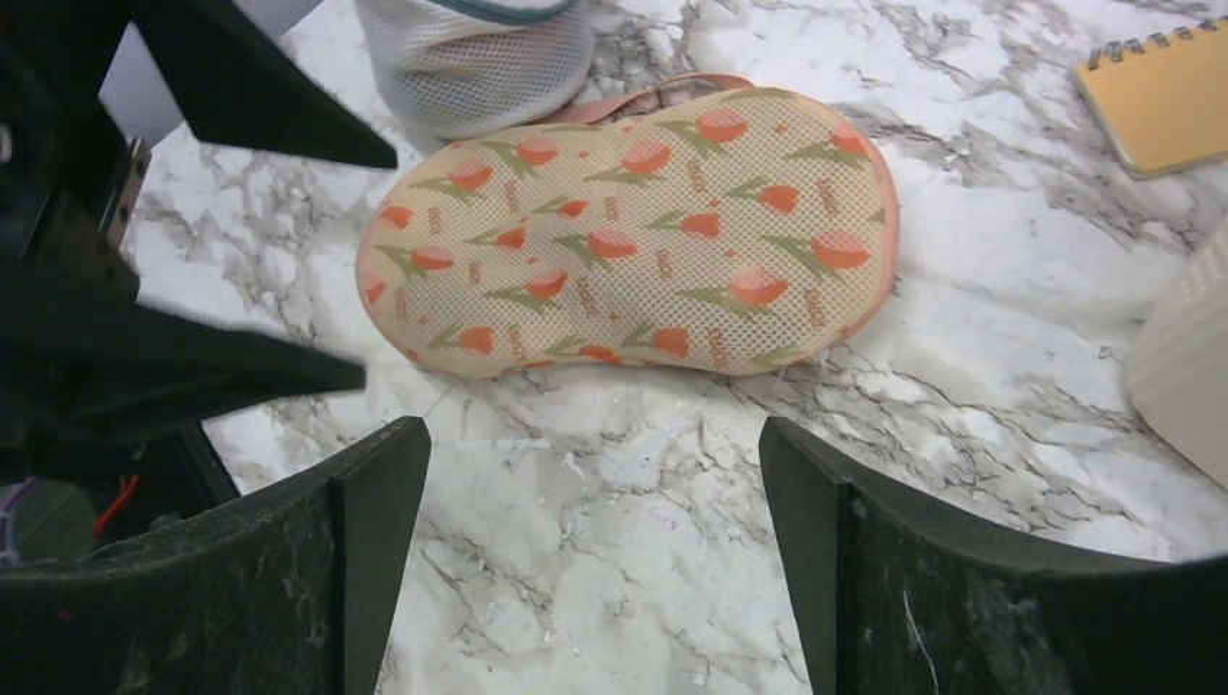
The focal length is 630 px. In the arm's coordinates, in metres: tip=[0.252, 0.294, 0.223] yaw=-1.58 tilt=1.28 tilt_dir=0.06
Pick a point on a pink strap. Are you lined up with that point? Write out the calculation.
Pink strap: at (574, 112)
Where the gripper would land if lowered straight down: (691, 532)
Gap right in the picture ≈ -0.065 m
Gap up in the picture ≈ 0.293 m
Picture right, in the arm's axes = (cos(yaw), sin(yaw)) = (cos(-1.58), sin(-1.58)) = (-0.009, -1.000)
Picture up, in the arm's axes = (-sin(yaw), cos(yaw)) = (1.000, -0.009)
Move = gap right × picture right + gap up × picture up = -0.065 × (-0.009, -1.000) + 0.293 × (1.000, -0.009) = (0.294, 0.062) m
Target = tip + move = (0.252, 0.294) + (0.294, 0.062) = (0.546, 0.356) m
Length of the move = √(0.294² + 0.062²) = 0.300 m
Lined up (within 0.02 m)? 0.300 ≥ 0.02, so no
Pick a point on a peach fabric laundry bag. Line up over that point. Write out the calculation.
Peach fabric laundry bag: at (671, 238)
Where the gripper would land if lowered straight down: (691, 532)
Gap right in the picture ≈ 0.004 m
Gap up in the picture ≈ 0.154 m
Picture right, in the arm's axes = (cos(yaw), sin(yaw)) = (cos(-1.58), sin(-1.58)) = (-0.009, -1.000)
Picture up, in the arm's axes = (-sin(yaw), cos(yaw)) = (1.000, -0.009)
Move = gap right × picture right + gap up × picture up = 0.004 × (-0.009, -1.000) + 0.154 × (1.000, -0.009) = (0.154, -0.005) m
Target = tip + move = (0.252, 0.294) + (0.154, -0.005) = (0.406, 0.289) m
Length of the move = √(0.154² + (-0.005)²) = 0.154 m
Lined up before the move (within 0.02 m)? 0.154 ≥ 0.02, so no
